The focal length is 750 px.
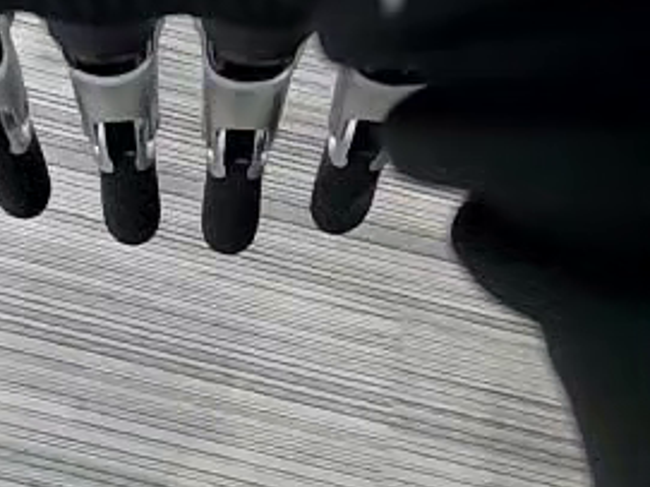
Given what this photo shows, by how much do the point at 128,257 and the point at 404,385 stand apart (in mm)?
250

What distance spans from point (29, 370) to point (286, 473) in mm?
213

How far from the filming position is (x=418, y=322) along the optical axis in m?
0.654

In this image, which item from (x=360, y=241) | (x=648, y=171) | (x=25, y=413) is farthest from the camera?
(x=360, y=241)

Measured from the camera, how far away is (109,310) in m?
0.577

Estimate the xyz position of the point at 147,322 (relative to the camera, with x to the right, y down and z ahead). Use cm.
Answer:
(-14.1, 6.3, 58.2)

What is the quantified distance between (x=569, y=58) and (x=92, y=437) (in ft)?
1.744

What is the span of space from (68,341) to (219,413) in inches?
5.18

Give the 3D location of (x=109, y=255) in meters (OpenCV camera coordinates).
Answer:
(-0.177, 0.009, 0.597)

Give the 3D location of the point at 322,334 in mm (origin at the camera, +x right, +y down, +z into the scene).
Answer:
(-2, 76, 622)

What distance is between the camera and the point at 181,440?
55.1 centimetres

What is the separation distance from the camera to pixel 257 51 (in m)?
0.120

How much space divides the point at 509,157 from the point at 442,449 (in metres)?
0.580

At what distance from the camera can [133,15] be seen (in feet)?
0.266

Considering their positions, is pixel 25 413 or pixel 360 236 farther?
pixel 360 236

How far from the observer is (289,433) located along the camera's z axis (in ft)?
1.902

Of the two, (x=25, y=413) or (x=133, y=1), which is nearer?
(x=133, y=1)

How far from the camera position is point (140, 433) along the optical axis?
21.41 inches

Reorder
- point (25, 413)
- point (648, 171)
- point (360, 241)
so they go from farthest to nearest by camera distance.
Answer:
point (360, 241) > point (25, 413) > point (648, 171)

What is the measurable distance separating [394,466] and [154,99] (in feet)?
1.643

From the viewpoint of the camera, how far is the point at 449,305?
67.0cm

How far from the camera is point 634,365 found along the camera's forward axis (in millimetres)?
73
